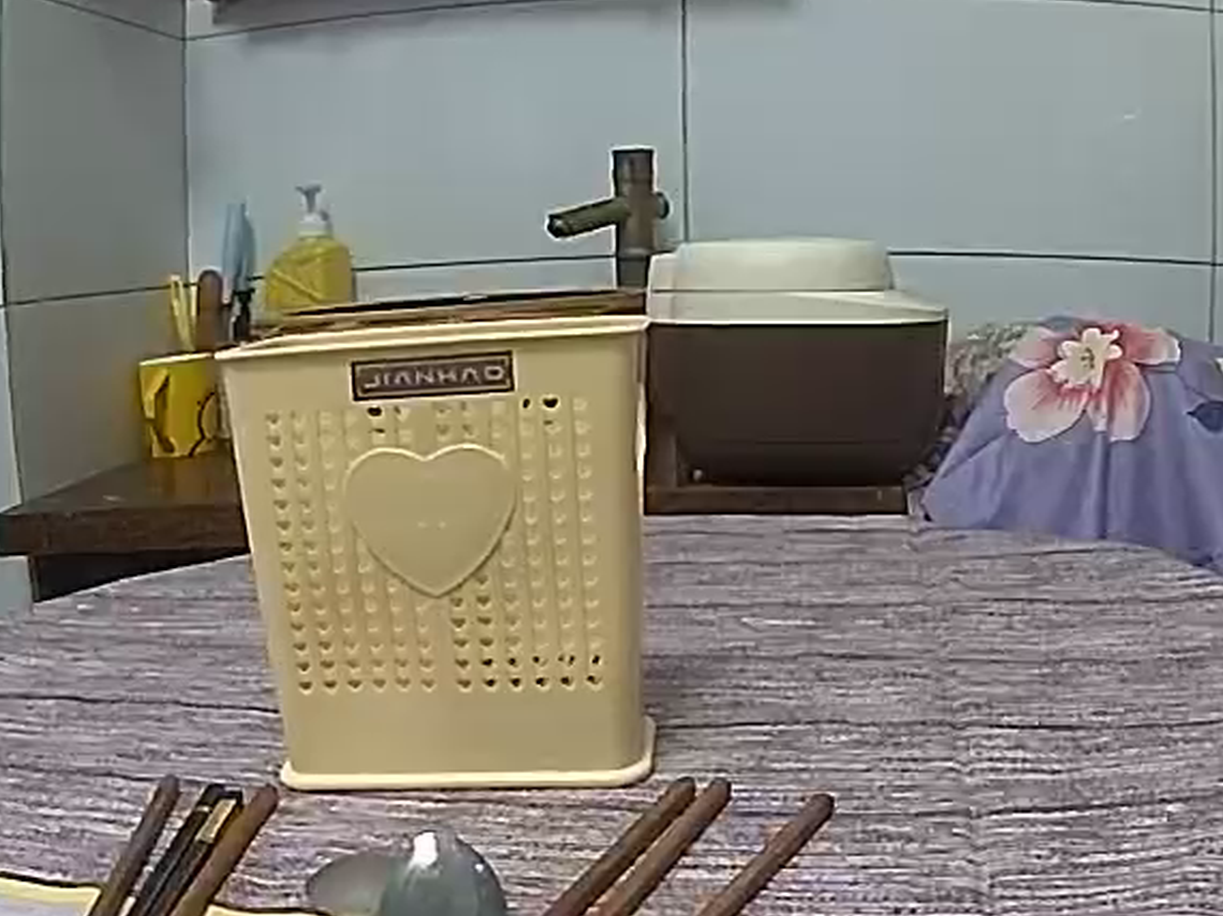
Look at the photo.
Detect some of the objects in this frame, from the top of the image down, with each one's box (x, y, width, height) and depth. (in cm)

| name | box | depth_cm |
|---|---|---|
| yellow soap bottle | [257, 184, 99, 142] | 135.5 |
| cream plastic basket | [221, 317, 433, 472] | 42.1 |

